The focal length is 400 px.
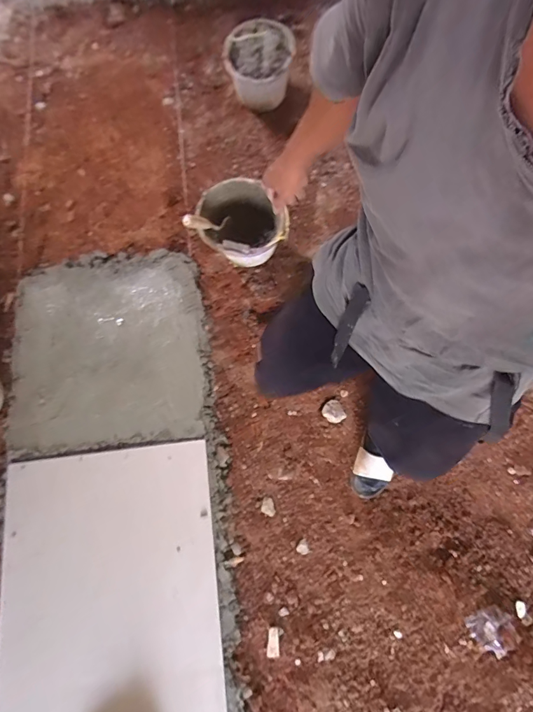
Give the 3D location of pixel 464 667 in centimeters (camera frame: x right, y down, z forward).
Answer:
(53.5, 83.9, 108.5)

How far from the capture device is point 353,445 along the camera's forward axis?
49.51 inches

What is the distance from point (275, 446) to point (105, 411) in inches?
21.25

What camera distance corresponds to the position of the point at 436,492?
122.0 cm

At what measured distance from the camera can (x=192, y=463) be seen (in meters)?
1.228

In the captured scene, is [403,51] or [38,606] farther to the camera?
[38,606]

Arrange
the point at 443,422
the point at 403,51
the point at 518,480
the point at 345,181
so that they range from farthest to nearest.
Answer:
the point at 345,181, the point at 518,480, the point at 443,422, the point at 403,51

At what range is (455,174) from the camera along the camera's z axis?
231mm

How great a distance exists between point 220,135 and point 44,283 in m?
0.868

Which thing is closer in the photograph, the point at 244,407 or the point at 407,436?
the point at 407,436

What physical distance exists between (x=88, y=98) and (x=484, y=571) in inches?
87.68

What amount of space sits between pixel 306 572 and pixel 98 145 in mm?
1714

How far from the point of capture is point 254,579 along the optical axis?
1.160 m

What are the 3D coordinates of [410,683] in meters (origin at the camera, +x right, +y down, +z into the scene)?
(0.390, 0.887, 1.089)

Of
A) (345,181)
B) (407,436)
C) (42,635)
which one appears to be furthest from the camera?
(345,181)

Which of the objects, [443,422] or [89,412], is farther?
[89,412]

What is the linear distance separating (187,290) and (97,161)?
69.4cm

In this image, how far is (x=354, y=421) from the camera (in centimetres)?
127.6

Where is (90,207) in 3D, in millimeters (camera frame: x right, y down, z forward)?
(-662, -557, 1512)

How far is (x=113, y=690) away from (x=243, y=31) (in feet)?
6.919

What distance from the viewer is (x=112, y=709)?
1044 mm

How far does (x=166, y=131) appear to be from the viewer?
1547 mm

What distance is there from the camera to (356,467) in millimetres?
1201
